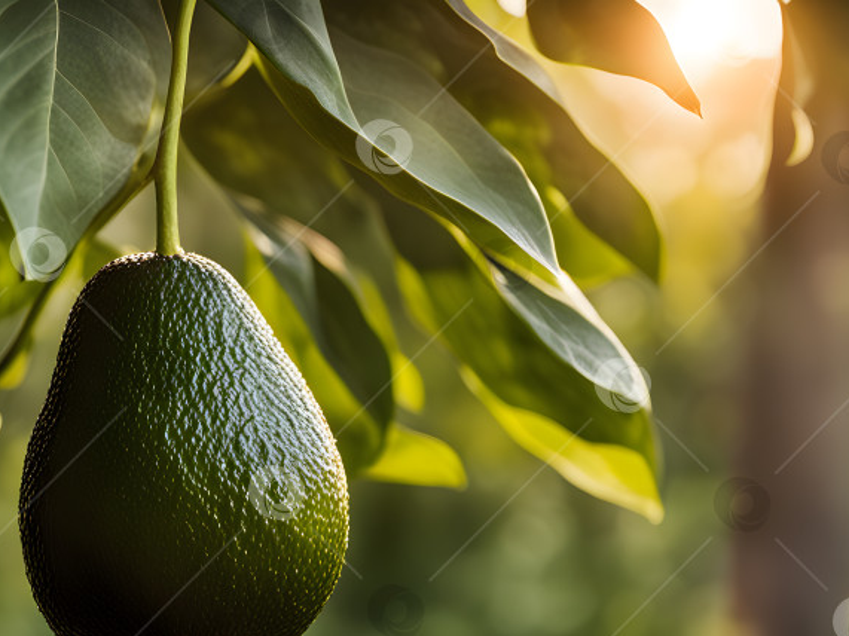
Q: Estimate depth: the green leaf at (534, 361).
A) 23 cm
B) 108 cm
C) 50 cm
D) 232 cm
A: C)
Q: Compute the depth of the avocado fruit in camera coordinates.
A) 40 cm
B) 85 cm
A: A)
Q: Give me the range from the camera to the point at (140, 563).
A) 39 cm
B) 58 cm
C) 26 cm
A: A)
Q: Measure how far the green leaf at (534, 361) and the point at (494, 64) are from each other.
A) 36 cm
B) 17 cm
C) 8 cm
A: C)
Q: Compare the point at (494, 64) with the point at (113, 523): which one is closer to the camera?
A) the point at (494, 64)
B) the point at (113, 523)
A: B)
Q: Range to the point at (143, 626)?
A) 164 cm
B) 40 cm
C) 81 cm
D) 20 cm
A: B)
Q: distance from the avocado fruit at (180, 482) to the point at (143, 626)?
A) 2 cm
B) 5 cm
C) 3 cm
A: C)
Q: Can you measure the point at (140, 563) to the point at (113, 523)? A rough figure will do.
A: 1 cm.
